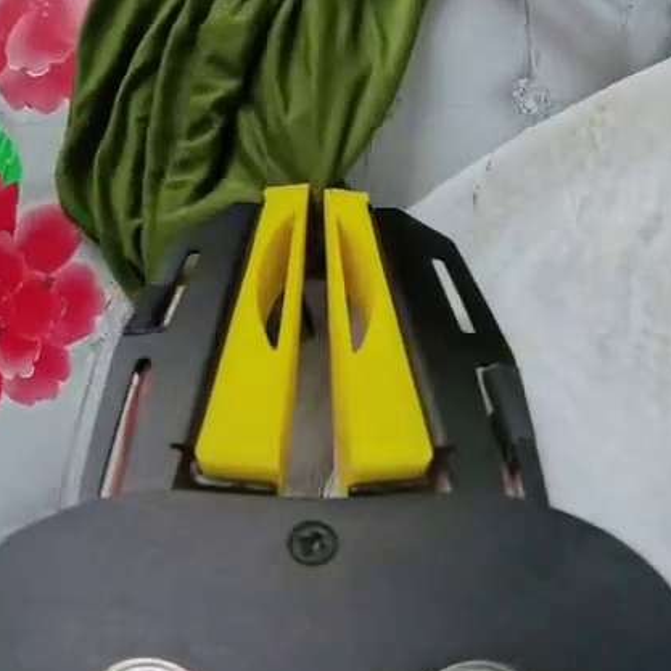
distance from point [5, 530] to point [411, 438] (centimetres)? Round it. 28
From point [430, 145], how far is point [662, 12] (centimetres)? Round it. 38
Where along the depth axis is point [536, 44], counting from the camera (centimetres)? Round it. 30
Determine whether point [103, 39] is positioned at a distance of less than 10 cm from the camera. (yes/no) no
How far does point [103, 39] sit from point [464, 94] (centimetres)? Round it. 25
